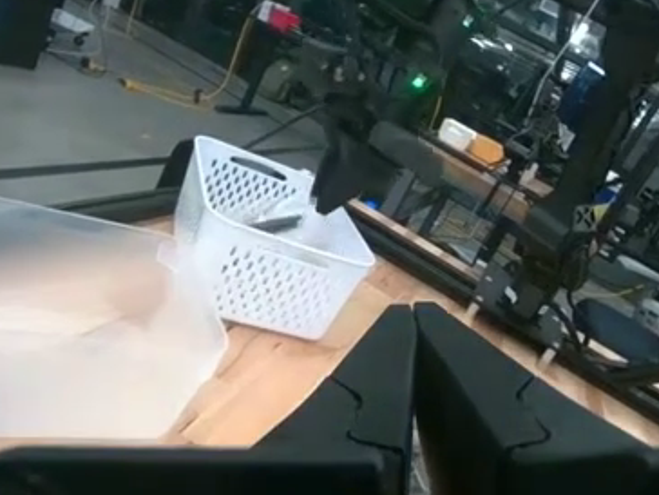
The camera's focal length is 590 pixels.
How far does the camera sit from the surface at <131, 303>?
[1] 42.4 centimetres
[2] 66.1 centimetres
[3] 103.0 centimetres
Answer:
1
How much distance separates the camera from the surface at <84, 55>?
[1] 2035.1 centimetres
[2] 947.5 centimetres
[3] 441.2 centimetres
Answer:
3
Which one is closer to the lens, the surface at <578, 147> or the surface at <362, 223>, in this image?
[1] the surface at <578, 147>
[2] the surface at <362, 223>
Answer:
1
